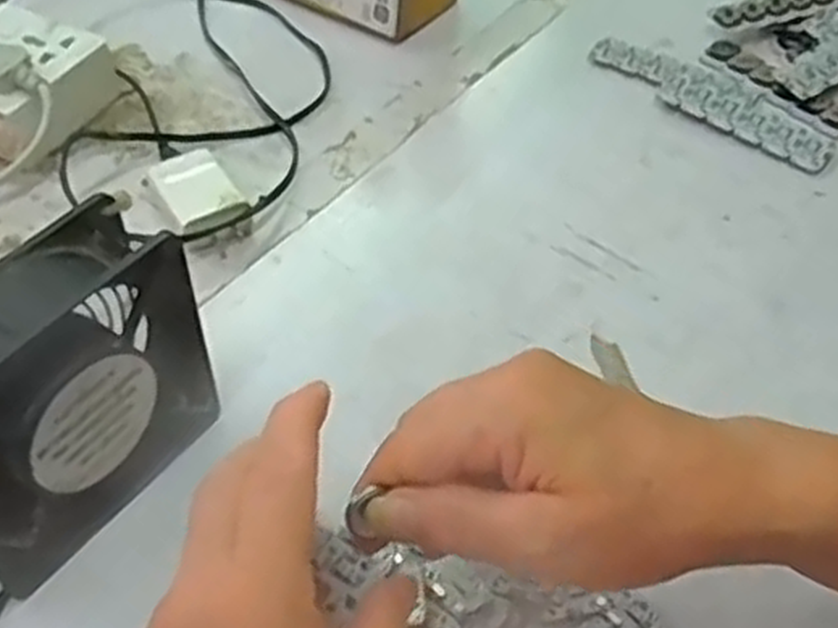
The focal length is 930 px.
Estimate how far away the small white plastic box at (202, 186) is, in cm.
51.4
